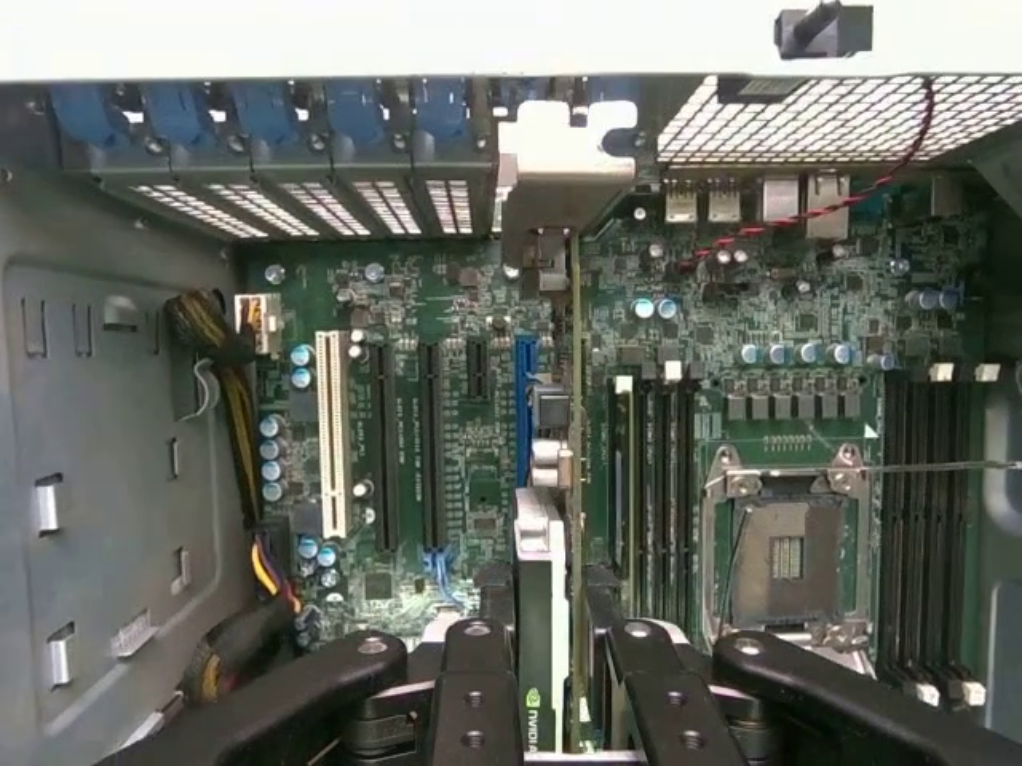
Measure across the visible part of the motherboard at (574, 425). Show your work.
Actual span ≈ 27.2 cm
Opposite edges: (262, 420), (888, 432)
Span in pixels = √((888 − 262)² + (432 − 420)²) = 626 px
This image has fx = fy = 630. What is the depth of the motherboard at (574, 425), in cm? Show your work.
Depth = focal length × actual span ÷ span in pixels = 630 × 27.2 ÷ 626 = 27.4 cm
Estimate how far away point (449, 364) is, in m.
0.268
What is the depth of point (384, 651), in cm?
9.8
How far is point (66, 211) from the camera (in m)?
0.157
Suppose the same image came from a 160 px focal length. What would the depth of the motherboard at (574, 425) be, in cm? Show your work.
Depth = focal length × actual span ÷ span in pixels = 160 × 27.2 ÷ 626 = 7.0 cm
